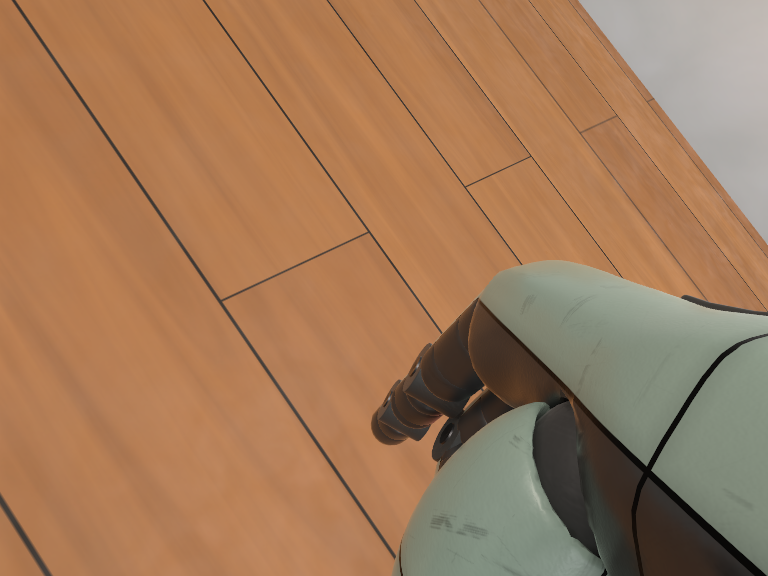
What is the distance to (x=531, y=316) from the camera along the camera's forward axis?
11.0 centimetres

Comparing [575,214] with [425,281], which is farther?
[575,214]

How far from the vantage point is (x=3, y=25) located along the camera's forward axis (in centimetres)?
39.6

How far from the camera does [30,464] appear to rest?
290mm

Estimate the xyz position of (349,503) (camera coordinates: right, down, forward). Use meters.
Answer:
(-0.020, 0.126, 0.375)

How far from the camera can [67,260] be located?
13.65 inches

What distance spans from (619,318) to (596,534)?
30 mm

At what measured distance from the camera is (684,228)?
88.0 cm

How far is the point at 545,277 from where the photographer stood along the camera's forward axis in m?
0.119

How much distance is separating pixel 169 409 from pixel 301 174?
0.709 ft

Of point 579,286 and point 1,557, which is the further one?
point 1,557

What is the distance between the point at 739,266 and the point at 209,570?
0.878m

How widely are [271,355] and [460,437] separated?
0.239 m

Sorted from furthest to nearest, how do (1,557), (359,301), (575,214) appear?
1. (575,214)
2. (359,301)
3. (1,557)

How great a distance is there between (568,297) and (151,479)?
0.273 meters

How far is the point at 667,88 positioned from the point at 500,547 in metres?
1.352

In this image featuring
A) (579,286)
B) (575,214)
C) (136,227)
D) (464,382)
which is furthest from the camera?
(575,214)

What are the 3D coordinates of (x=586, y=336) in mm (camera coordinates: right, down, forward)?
(29, 7, 92)

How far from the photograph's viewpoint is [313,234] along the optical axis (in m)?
0.464

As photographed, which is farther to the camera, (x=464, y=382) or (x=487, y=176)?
(x=487, y=176)

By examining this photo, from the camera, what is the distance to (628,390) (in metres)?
0.076

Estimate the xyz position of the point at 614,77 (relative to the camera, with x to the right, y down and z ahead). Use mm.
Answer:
(363, -332, 1014)

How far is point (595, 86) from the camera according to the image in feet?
3.100
